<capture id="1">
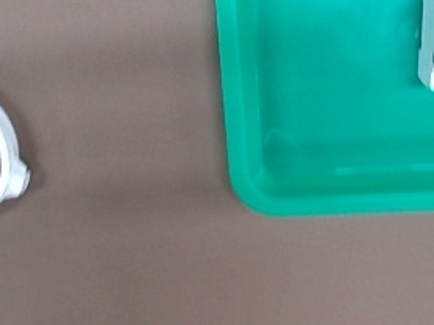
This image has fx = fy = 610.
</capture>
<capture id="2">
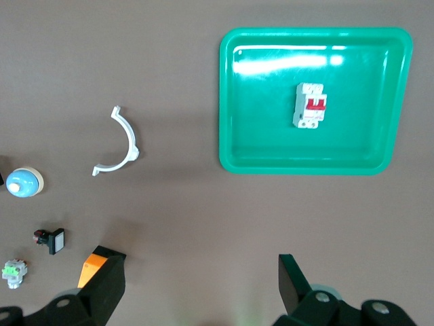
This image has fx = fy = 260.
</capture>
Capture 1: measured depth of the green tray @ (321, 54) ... 452 millimetres
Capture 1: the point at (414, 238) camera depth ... 484 millimetres
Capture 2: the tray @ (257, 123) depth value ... 518 millimetres
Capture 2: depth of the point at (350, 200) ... 556 millimetres
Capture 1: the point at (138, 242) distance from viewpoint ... 512 millimetres
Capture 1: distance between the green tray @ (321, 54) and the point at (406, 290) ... 210 millimetres
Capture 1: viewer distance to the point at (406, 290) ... 499 millimetres
